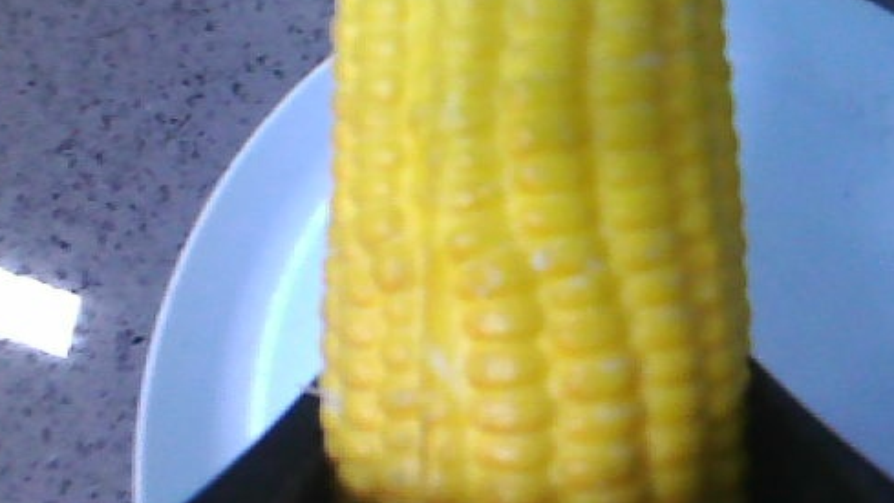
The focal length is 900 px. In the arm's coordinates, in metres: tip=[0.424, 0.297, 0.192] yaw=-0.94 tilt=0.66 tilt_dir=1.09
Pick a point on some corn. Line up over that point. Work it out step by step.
Corn: pixel (534, 379)
Spot straight below the gripper: (545, 423)
Error right in the picture: about 0.013 m
Error up in the picture: about 0.006 m
Picture right, in the arm's axes = (cos(yaw), sin(yaw)) = (cos(-0.94), sin(-0.94)) = (0.590, -0.808)
Picture up, in the arm's axes = (-sin(yaw), cos(yaw)) = (0.808, 0.590)
Move = error right * picture right + error up * picture up = 0.013 * (0.590, -0.808) + 0.006 * (0.808, 0.590) = (0.013, -0.007) m
New position = tip + move = (0.424, 0.297) + (0.013, -0.007) = (0.437, 0.290) m
Distance to move = sqrt(0.013^2 + (-0.007)^2) = 0.015 m
Lined up before the move (within 0.02 m)? 0.015 < 0.02, so yes
